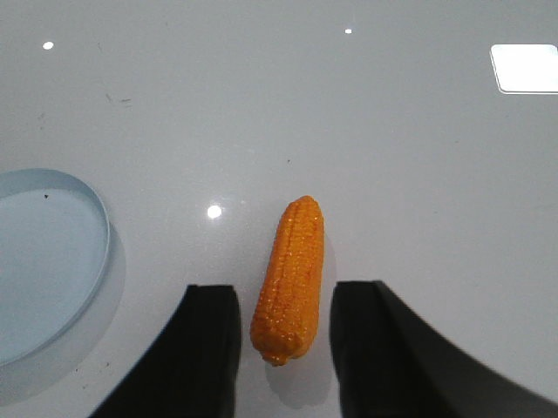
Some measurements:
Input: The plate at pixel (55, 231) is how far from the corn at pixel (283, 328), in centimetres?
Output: around 24.0 centimetres
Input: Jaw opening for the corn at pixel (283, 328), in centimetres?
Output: around 3.8 centimetres
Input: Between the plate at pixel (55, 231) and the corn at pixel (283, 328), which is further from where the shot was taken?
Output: the plate
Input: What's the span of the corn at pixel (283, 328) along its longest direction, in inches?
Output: around 5.1 inches
